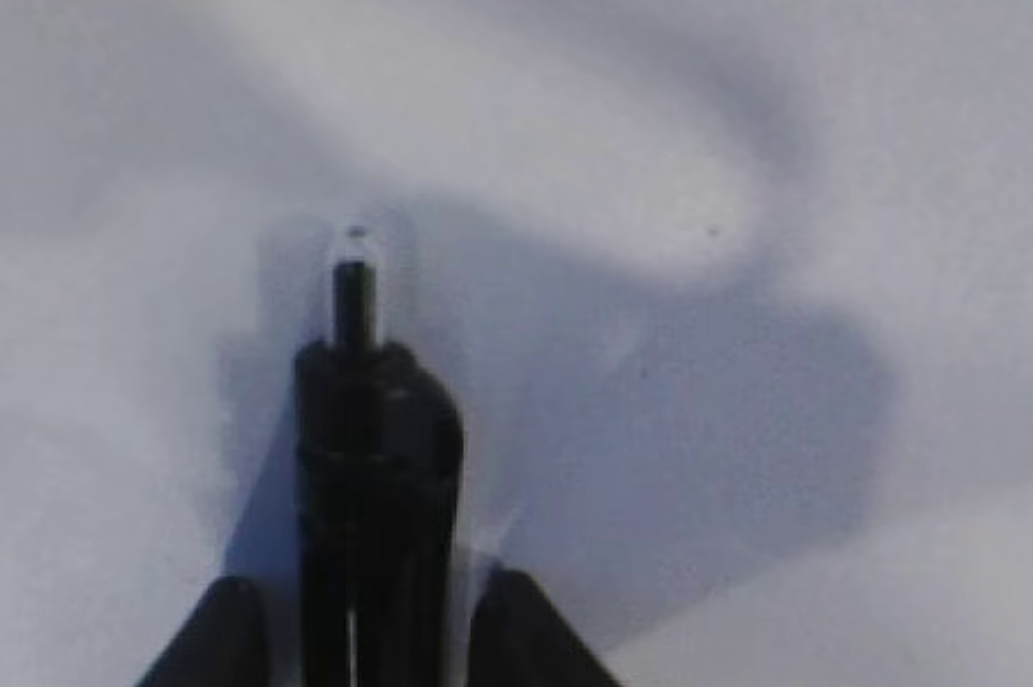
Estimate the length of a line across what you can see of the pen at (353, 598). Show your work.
Actual size ~ 1.4 cm
Edges: (300, 598), (443, 598)
Size in pixels = 443 - 300 = 143 px
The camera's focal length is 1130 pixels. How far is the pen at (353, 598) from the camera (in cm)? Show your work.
Depth = focal length * actual size / size in pixels = 1130 * 1.4 / 143 = 11.1 cm
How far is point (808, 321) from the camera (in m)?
0.11
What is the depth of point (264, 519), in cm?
11.7
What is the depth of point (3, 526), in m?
0.12
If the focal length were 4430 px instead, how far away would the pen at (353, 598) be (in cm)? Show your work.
Depth = focal length * actual size / size in pixels = 4430 * 1.4 / 143 = 43.4 cm
